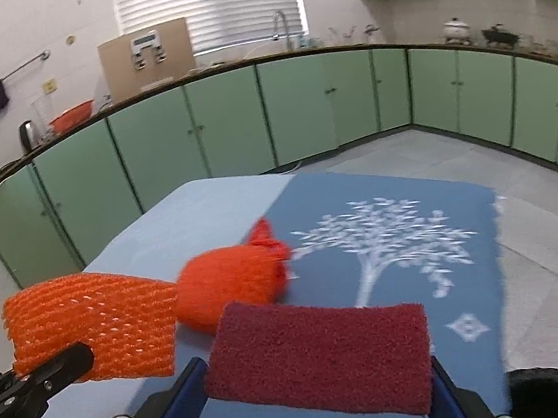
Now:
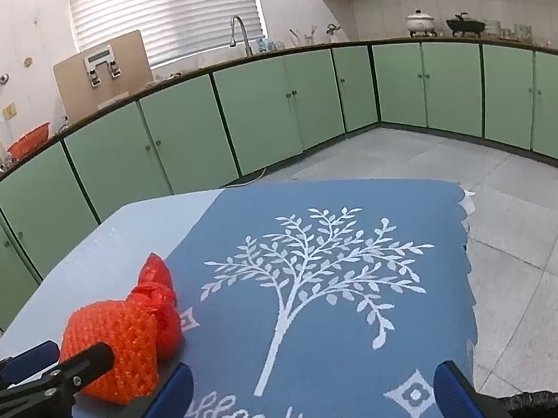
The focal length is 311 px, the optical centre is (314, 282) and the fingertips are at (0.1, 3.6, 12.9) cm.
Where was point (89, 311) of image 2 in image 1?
[215, 253]
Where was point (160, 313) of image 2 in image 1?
[279, 262]
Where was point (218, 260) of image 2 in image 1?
[303, 231]
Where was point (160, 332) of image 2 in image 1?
[277, 277]
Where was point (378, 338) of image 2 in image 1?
[438, 291]
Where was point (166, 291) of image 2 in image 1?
[282, 246]
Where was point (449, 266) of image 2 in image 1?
[490, 248]
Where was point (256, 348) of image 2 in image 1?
[347, 295]
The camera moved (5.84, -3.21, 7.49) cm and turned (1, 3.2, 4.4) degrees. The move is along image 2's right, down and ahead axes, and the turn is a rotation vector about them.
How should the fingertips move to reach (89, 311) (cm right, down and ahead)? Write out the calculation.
Same point in image 1: (215, 253)
Lens distortion: too large to triangulate
Depth ≈ 17.7 cm
Right of the camera ≈ -16.0 cm
Down from the camera ≈ 2.1 cm
From the fingertips = (right, down, depth) − fingertips = (-16.0, 2.1, 17.7) − (0.1, 3.6, 12.9) = (-16.1, -1.5, 4.8) cm
Would closing now pinch that exact spot? no
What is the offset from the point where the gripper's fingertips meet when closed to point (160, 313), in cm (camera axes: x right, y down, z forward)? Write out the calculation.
Same point in image 1: (279, 262)
Lens distortion: too large to triangulate
Depth ≈ 19.2 cm
Right of the camera ≈ -10.5 cm
Down from the camera ≈ 2.2 cm
From the fingertips = (right, down, depth) − fingertips = (-10.5, 2.2, 19.2) − (0.1, 3.6, 12.9) = (-10.6, -1.4, 6.3) cm
Would closing now pinch that exact spot? no
